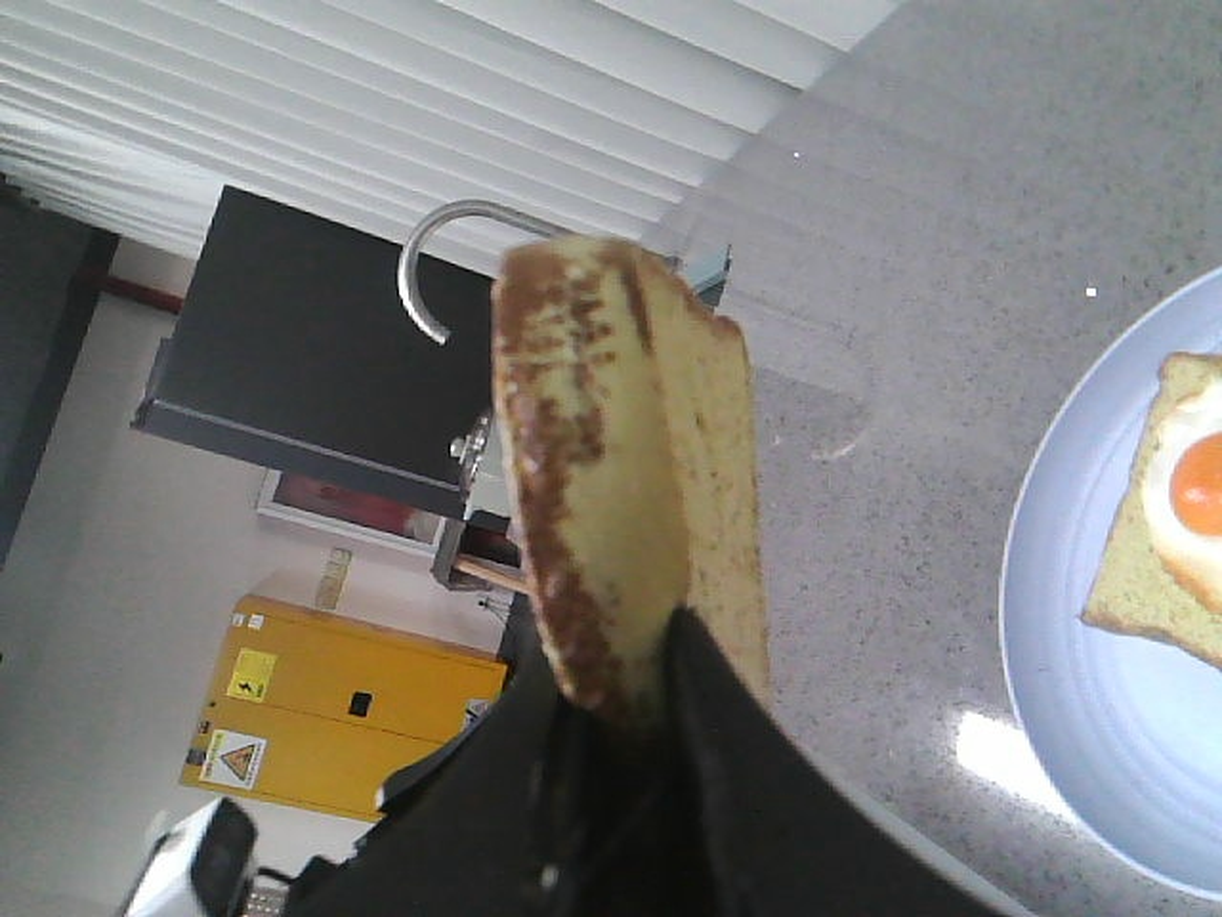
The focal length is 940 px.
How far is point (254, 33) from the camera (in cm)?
125.5
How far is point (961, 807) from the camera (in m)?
0.452
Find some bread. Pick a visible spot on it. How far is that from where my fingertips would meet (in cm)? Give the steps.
Where the fingertips would meet: at (629, 694), depth: about 11.7 cm
Bread: at (621, 383), depth: about 10.3 cm
Forward = object depth - fingertip depth = 10.3 - 11.7 = -1.4 cm
Right of the fingertips: about -0.1 cm
Down from the fingertips: about -3.8 cm
Distance = sqrt(forward^2 + right^2 + down^2) = sqrt((-1.4)^2 + (-0.1)^2 + (-3.8)^2) = 4.1 cm
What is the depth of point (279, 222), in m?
1.995
